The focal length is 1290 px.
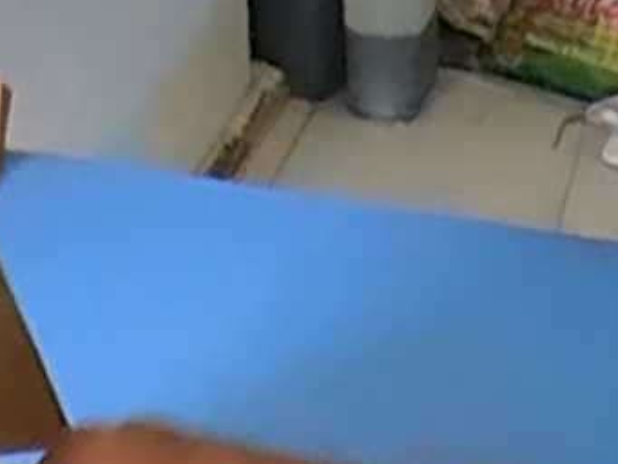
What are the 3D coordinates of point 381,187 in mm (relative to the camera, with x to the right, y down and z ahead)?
(110, -68, 1960)

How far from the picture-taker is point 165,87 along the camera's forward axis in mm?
1815

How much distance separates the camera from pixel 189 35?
1.77 metres

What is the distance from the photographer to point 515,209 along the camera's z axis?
6.131 feet

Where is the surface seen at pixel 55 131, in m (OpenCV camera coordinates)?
(-0.351, -0.140, 1.807)

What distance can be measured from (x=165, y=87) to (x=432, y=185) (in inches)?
16.67

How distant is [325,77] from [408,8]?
195 millimetres

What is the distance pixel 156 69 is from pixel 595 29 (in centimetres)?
61.7

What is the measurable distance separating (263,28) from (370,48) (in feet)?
0.51

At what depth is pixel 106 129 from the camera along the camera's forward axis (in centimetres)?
183.9

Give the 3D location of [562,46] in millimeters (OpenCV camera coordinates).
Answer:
(362, -265, 1821)

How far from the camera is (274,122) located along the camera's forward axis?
6.253 ft

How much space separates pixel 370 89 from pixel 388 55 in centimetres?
6.0

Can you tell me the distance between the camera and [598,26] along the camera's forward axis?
1.80m

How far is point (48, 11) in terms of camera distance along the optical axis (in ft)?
5.50

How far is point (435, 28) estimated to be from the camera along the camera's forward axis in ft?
6.36

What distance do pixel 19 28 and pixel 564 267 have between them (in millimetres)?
1163

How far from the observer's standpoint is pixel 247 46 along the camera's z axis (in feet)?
6.00
